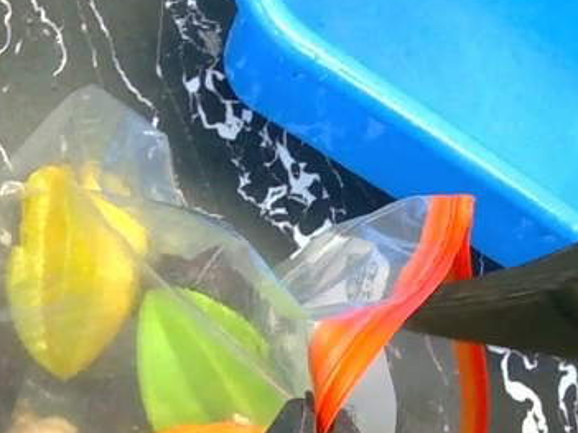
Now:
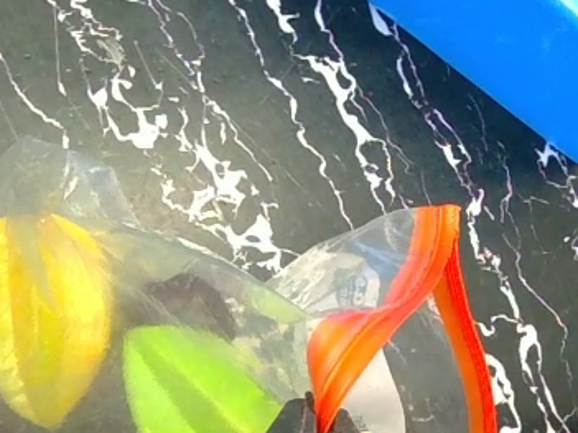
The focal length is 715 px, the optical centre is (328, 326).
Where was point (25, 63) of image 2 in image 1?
[129, 43]
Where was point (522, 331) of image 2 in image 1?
[564, 370]
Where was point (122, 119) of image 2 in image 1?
[211, 108]
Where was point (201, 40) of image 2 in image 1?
hidden
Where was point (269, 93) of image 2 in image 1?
hidden
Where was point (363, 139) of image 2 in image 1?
hidden
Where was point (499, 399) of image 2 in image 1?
out of view
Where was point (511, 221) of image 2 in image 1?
hidden
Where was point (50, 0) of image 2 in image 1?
out of view
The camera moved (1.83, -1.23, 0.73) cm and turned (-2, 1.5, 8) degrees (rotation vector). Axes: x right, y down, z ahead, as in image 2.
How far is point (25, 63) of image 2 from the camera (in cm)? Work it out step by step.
Match in image 1: (129, 43)
Lens distortion: small
Corrected for the turn = (129, 43) rotated by (2, -1.5, -8) degrees = (66, 44)
Disparity in x = 66 - 25 = 41 px
Pixels from centre = 66 - 328 = -262 px
Depth = (focal length * move right - pixels from centre * move ahead) / disparity = (715 * 1.83 - (-262) * 0.73) / 41 = (1308.45 - (-191.26)) / 41 = 1499.71 / 41 = 36.6 cm
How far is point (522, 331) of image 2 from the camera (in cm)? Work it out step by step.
Match in image 1: (564, 370)
Lens distortion: small
Corrected for the turn = (564, 370) rotated by (2, -1.5, -8) degrees = (545, 313)
Disparity in x = 545 - 522 = 23 px
Pixels from centre = 545 - 328 = 217 px
Depth = (focal length * move right - pixels from centre * move ahead) / disparity = (715 * 1.83 - 217 * 0.73) / 23 = (1308.45 - 158.41) / 23 = 1150.04 / 23 = 50.0 cm
